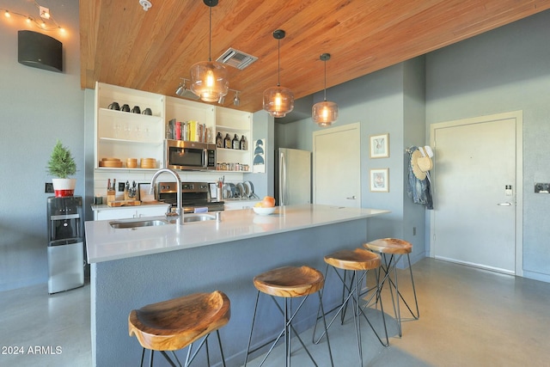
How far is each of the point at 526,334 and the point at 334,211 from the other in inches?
69.6

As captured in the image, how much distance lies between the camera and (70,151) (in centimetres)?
323

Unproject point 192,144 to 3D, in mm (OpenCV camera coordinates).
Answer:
(-1196, -563, 3635)

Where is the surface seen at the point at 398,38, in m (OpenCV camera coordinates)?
(1.06, -1.25, 2.15)

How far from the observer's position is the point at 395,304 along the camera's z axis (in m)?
2.47

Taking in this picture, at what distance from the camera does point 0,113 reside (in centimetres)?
283

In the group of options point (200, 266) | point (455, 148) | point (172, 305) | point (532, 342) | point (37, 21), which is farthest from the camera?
point (455, 148)

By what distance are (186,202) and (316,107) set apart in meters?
2.34

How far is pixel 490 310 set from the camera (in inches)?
93.7

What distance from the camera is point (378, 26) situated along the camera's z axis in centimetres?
198

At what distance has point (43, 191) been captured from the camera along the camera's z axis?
3059 millimetres

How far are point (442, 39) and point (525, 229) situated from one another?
106 inches

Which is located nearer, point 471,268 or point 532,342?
point 532,342

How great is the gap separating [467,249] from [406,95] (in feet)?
7.87

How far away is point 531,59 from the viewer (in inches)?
123

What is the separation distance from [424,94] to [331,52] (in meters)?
2.49

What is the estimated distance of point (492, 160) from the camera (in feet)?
11.2

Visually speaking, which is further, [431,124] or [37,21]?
[431,124]

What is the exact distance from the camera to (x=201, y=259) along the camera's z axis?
1526 mm

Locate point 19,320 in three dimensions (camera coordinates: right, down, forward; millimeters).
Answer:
(-2259, 1208, 2205)

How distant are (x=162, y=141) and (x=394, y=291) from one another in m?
3.51

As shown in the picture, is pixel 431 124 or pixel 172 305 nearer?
pixel 172 305

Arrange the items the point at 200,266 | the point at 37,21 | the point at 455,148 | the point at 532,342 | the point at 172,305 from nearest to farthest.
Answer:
the point at 172,305
the point at 200,266
the point at 532,342
the point at 37,21
the point at 455,148
